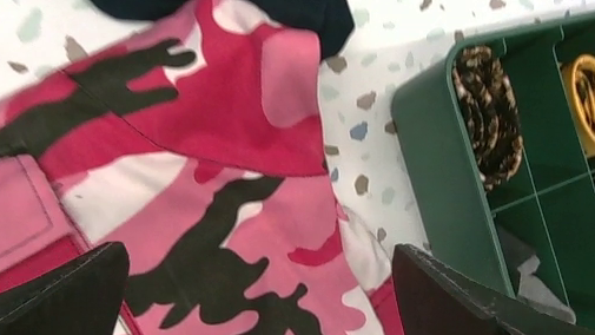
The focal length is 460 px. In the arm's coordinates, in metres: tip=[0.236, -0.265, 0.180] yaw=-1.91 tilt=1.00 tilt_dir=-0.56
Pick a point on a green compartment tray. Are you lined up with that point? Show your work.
Green compartment tray: pixel (553, 204)
Spot straight below the gripper: (194, 245)
Error right in the image ≈ 0.289 m
Error up in the image ≈ 0.031 m
Image right, in the arm's axes = (cos(yaw), sin(yaw)) = (cos(-1.91), sin(-1.91)) = (-0.333, -0.943)
Image up, in the arm's axes = (-sin(yaw), cos(yaw)) = (0.943, -0.333)
Move = error right × image right + error up × image up = 0.289 × (-0.333, -0.943) + 0.031 × (0.943, -0.333) = (-0.067, -0.283) m
New position = tip + move = (0.236, -0.265) + (-0.067, -0.283) = (0.169, -0.548) m
Length of the move = √((-0.067)² + (-0.283)²) = 0.291 m
Lined up (within 0.02 m)? 0.291 ≥ 0.02, so no
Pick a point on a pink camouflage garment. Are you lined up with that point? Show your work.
Pink camouflage garment: pixel (171, 145)
Spot straight below the gripper: (194, 245)
Error right in the image ≈ -0.017 m
Error up in the image ≈ 0.060 m
Image right, in the arm's axes = (cos(yaw), sin(yaw)) = (cos(-1.91), sin(-1.91)) = (-0.333, -0.943)
Image up, in the arm's axes = (-sin(yaw), cos(yaw)) = (0.943, -0.333)
Move = error right × image right + error up × image up = -0.017 × (-0.333, -0.943) + 0.060 × (0.943, -0.333) = (0.062, -0.004) m
New position = tip + move = (0.236, -0.265) + (0.062, -0.004) = (0.298, -0.269) m
Length of the move = √(0.062² + (-0.004)²) = 0.062 m
Lined up (within 0.02 m)? 0.062 ≥ 0.02, so no
